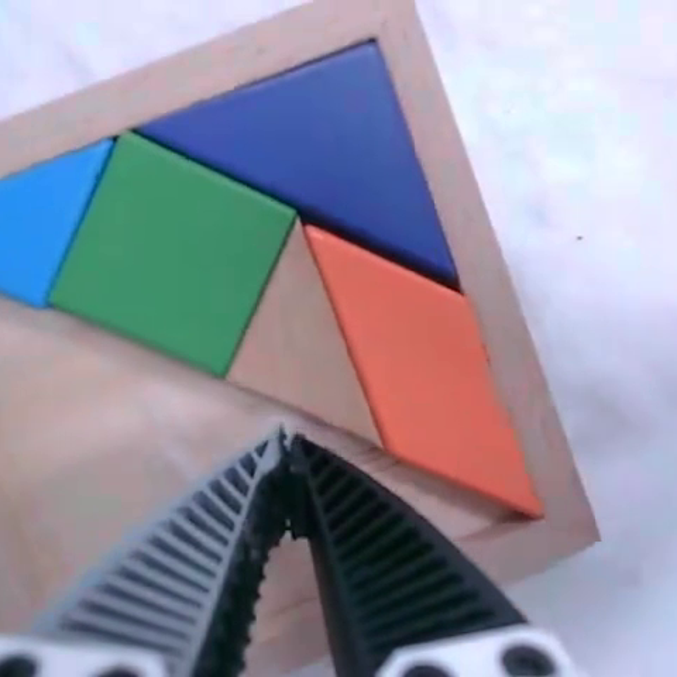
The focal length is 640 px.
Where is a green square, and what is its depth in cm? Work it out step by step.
Location: (171, 247)
Edges: (84, 215), (259, 294)
Size in the image = √((259 − 84)² + (294 − 215)²) = 192 px
Actual size ≈ 3.5 cm
Distance = focal length × actual size ÷ size in the image = 640 × 3.5 ÷ 192 = 11.7 cm
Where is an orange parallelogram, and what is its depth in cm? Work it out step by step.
Location: (416, 367)
Edges: (364, 392), (485, 348)
Size in the image = √((485 − 364)² + (392 − 348)²) = 129 px
Actual size ≈ 2.6 cm
Distance = focal length × actual size ÷ size in the image = 640 × 2.6 ÷ 129 = 12.9 cm
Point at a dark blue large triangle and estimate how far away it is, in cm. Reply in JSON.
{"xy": [325, 141], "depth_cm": 12.3}
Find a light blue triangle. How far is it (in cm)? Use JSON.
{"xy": [7, 227], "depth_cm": 11.8}
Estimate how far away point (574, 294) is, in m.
0.134
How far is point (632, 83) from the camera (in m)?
0.132
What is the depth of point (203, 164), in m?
0.122
